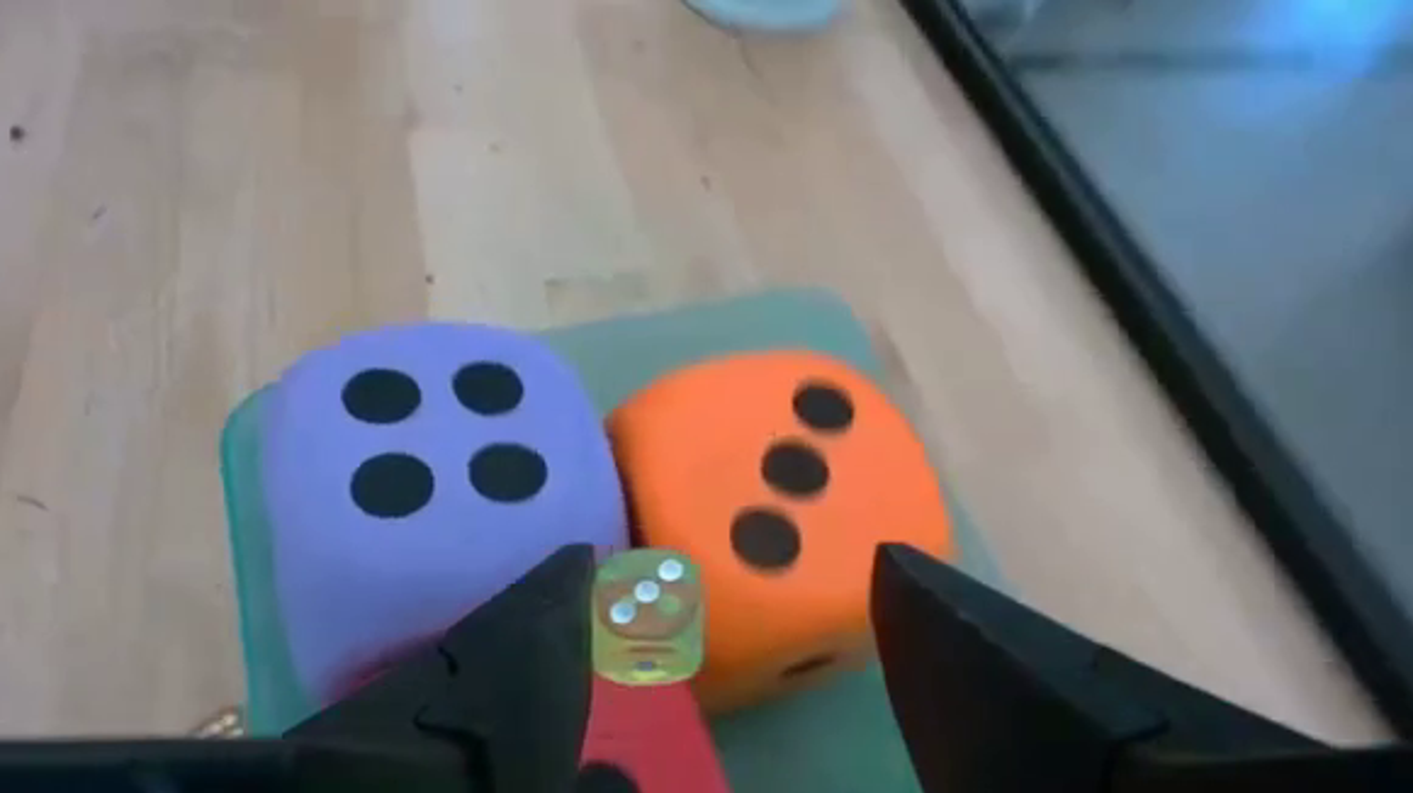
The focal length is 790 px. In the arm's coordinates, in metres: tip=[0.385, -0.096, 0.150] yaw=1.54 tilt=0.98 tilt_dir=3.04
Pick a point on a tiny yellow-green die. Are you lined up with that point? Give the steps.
Tiny yellow-green die: pixel (650, 619)
Going straight down, the gripper lands at: (675, 714)
Gap right in the picture ~ -0.011 m
Gap up in the picture ~ -0.006 m, after correcting for the viewing angle (in raw pixels, the point is above the landing spot)
Picture right, in the arm's axes = (cos(yaw), sin(yaw)) = (cos(1.54), sin(1.54)) = (0.031, 1.000)
Picture up, in the arm's axes = (-sin(yaw), cos(yaw)) = (-1.000, 0.031)
Move = gap right * picture right + gap up * picture up = -0.011 * (0.031, 1.000) + (-0.006) * (-1.000, 0.031) = (0.006, -0.011) m
New position = tip + move = (0.385, -0.096) + (0.006, -0.011) = (0.391, -0.107) m
Distance to move = sqrt(0.006**2 + (-0.011)**2) = 0.013 m
Lined up (within 0.02 m)? 0.013 < 0.02, so yes
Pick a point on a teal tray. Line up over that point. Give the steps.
Teal tray: pixel (811, 329)
Going straight down, the gripper lands at: (675, 714)
Gap right in the picture ~ 0.044 m
Gap up in the picture ~ 0.120 m
Picture right, in the arm's axes = (cos(yaw), sin(yaw)) = (cos(1.54), sin(1.54)) = (0.031, 1.000)
Picture up, in the arm's axes = (-sin(yaw), cos(yaw)) = (-1.000, 0.031)
Move = gap right * picture right + gap up * picture up = 0.044 * (0.031, 1.000) + 0.120 * (-1.000, 0.031) = (-0.119, 0.048) m
New position = tip + move = (0.385, -0.096) + (-0.119, 0.048) = (0.266, -0.048) m
Distance to move = sqrt((-0.119)**2 + 0.048**2) = 0.128 m
Lined up before the move (within 0.02 m)? 0.128 >= 0.02, so no
